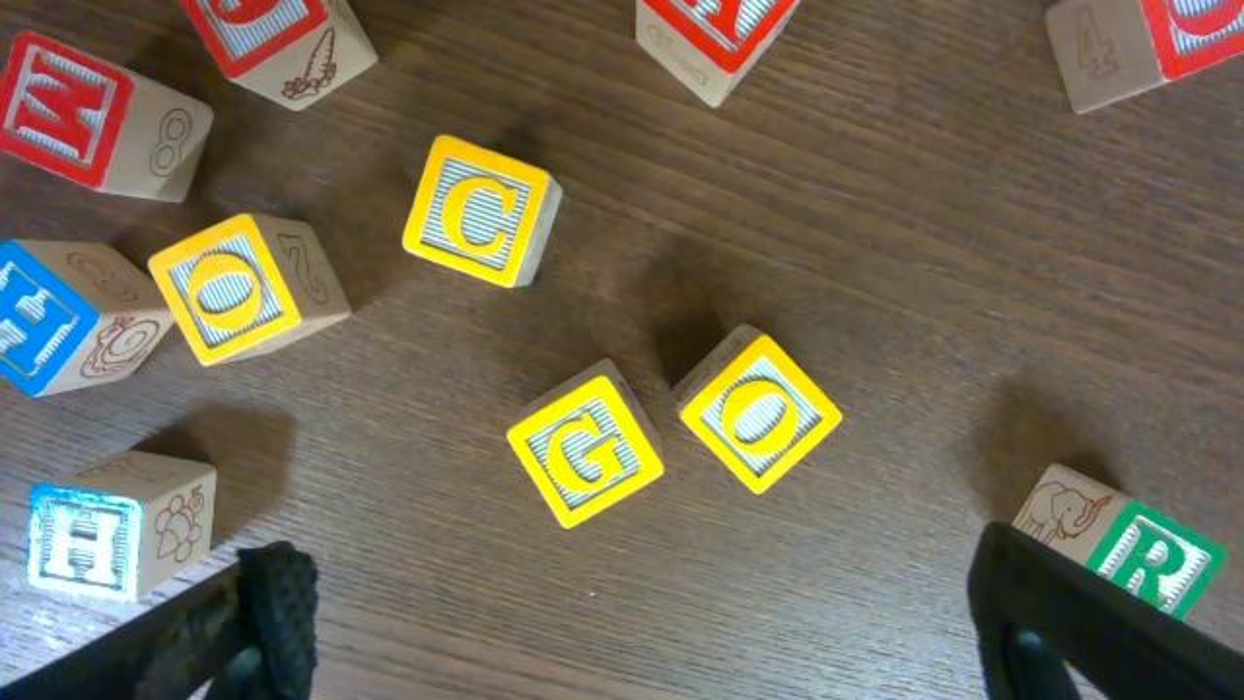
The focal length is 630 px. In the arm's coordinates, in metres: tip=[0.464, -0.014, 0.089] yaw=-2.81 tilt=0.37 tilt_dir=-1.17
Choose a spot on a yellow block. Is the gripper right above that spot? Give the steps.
Yellow block: at (473, 174)
Going straight down, the gripper lands at: (624, 461)
Offset right in the picture ≈ -0.037 m
Offset up in the picture ≈ 0.071 m
Picture right, in the arm's axes = (cos(yaw), sin(yaw)) = (cos(-2.81), sin(-2.81)) = (-0.946, -0.326)
Picture up, in the arm's axes = (-sin(yaw), cos(yaw)) = (0.326, -0.946)
Move = offset right × picture right + offset up × picture up = -0.037 × (-0.946, -0.326) + 0.071 × (0.326, -0.946) = (0.058, -0.055) m
New position = tip + move = (0.464, -0.014) + (0.058, -0.055) = (0.522, -0.069) m
Length of the move = √(0.058² + (-0.055)²) = 0.080 m
Lined up (within 0.02 m)? 0.080 ≥ 0.02, so no
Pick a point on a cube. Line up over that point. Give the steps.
Cube: at (123, 516)
Going straight down, the gripper lands at: (624, 461)
Offset right in the picture ≈ -0.132 m
Offset up in the picture ≈ -0.017 m
Picture right, in the arm's axes = (cos(yaw), sin(yaw)) = (cos(-2.81), sin(-2.81)) = (-0.946, -0.326)
Picture up, in the arm's axes = (-sin(yaw), cos(yaw)) = (0.326, -0.946)
Move = offset right × picture right + offset up × picture up = -0.132 × (-0.946, -0.326) + (-0.017) × (0.326, -0.946) = (0.119, 0.059) m
New position = tip + move = (0.464, -0.014) + (0.119, 0.059) = (0.583, 0.045) m
Length of the move = √(0.119² + 0.059²) = 0.133 m
Already lined up (within 0.02 m)? 0.133 ≥ 0.02, so no
